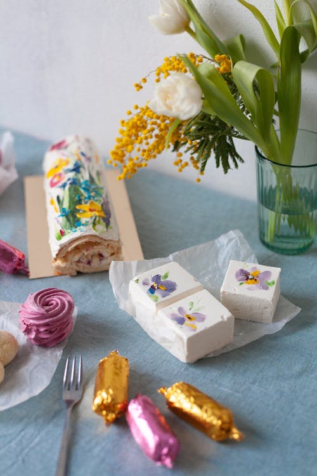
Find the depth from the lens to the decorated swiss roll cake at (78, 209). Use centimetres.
112.0 cm
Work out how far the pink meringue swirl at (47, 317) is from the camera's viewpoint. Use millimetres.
998 mm
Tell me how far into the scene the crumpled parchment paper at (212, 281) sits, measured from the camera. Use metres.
1.092 m
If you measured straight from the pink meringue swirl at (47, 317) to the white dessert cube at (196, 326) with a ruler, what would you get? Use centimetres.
15.3 cm
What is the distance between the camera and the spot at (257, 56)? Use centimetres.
110.5 cm
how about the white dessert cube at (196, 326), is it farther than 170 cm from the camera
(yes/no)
no
